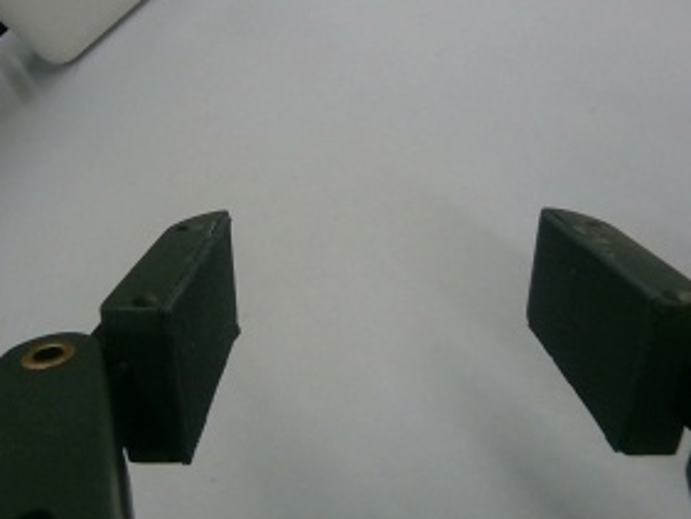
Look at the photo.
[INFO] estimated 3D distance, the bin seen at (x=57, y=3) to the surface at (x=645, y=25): 347 mm.
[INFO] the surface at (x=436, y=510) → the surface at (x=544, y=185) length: 112 mm.
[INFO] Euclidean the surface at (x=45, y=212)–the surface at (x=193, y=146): 101 mm.
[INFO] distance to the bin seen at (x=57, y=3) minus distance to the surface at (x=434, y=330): 174 mm.
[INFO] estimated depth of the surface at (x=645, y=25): 205 mm.
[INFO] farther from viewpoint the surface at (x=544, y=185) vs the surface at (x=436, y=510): The surface at (x=544, y=185).
